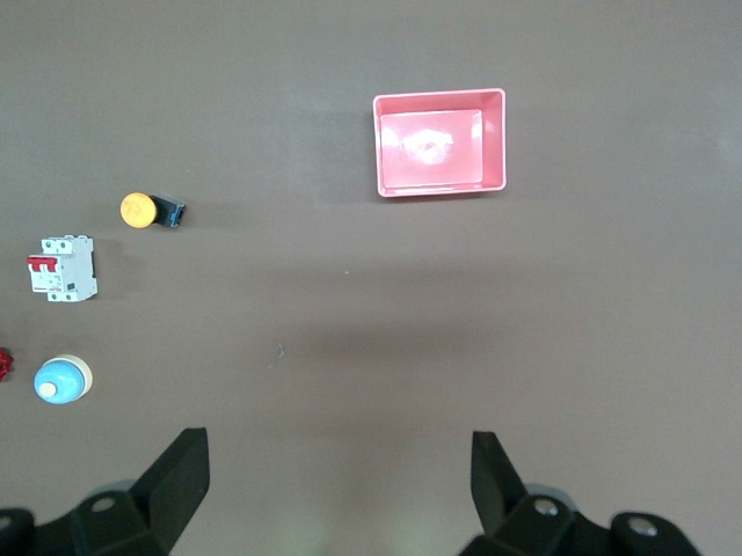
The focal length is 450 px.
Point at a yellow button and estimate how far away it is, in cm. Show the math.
Location: (137, 207)
Edge pixels: (138, 192), (138, 227)
Span in pixels = 227 - 192 = 35 px
Actual span ~ 3.9 cm
Depth = focal length * actual span / span in pixels = 450 * 3.9 / 35 = 50.1 cm
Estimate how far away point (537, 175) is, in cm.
57.1
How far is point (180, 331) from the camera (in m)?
0.60
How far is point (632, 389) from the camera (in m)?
0.62
